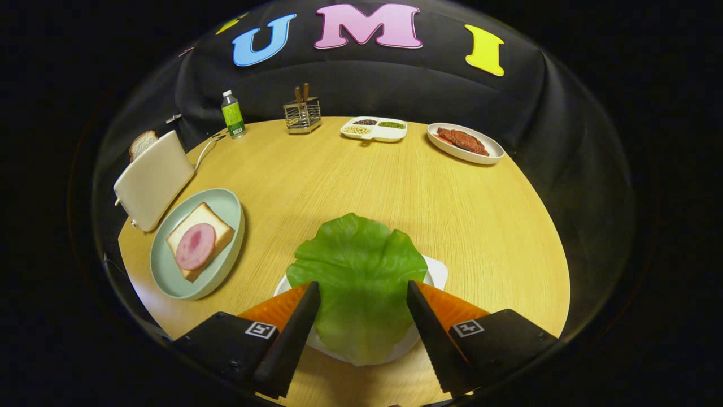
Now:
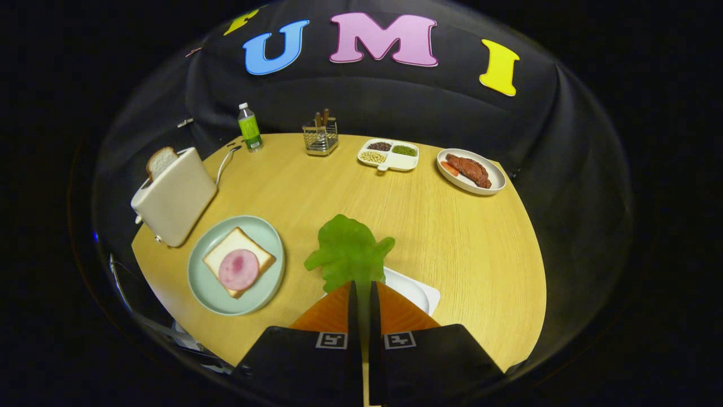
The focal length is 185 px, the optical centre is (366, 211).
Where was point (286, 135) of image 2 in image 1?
[270, 122]
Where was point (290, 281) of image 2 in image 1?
[249, 257]
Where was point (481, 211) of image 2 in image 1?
[481, 179]
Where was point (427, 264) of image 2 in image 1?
[424, 234]
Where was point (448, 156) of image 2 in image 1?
[439, 129]
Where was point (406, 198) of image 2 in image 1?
[393, 166]
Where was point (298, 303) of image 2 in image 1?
[256, 286]
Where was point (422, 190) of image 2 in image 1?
[412, 158]
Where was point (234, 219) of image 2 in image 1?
[202, 194]
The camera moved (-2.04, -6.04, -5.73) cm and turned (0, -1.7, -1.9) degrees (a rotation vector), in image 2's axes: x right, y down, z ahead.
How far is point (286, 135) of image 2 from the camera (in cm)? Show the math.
In image 1: (270, 122)
Lens distortion: too large to triangulate
Estimated depth ≈ 65.3 cm
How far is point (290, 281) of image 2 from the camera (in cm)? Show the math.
In image 1: (249, 257)
Lens distortion: too large to triangulate
Estimated depth ≈ 24.6 cm
